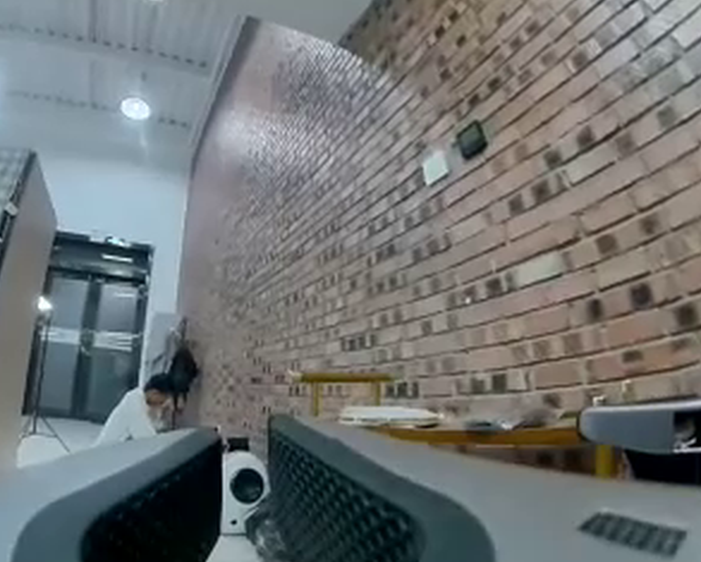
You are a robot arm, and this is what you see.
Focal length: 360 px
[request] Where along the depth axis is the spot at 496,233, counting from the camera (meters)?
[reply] 0.977 m from the camera.
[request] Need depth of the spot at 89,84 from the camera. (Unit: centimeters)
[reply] 460.3 cm from the camera.
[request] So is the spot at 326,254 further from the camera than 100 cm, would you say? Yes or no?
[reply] yes
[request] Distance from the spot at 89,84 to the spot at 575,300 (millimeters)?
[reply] roughly 7095 mm
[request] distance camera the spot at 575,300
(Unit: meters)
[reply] I'd say 0.788 m.
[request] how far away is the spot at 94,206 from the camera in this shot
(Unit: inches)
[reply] 198.1 in from the camera.
